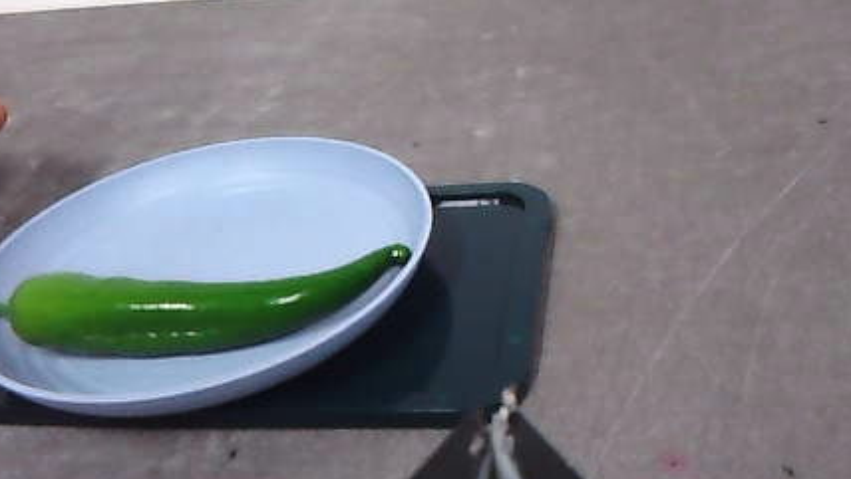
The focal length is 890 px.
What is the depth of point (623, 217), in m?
0.432
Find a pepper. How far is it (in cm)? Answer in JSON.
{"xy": [68, 313], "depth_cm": 35.4}
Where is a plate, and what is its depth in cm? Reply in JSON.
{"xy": [249, 209], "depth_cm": 45.5}
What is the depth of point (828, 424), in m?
0.310
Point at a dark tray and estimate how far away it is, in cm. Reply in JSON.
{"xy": [458, 338], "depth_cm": 36.6}
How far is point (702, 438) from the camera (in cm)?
31.2
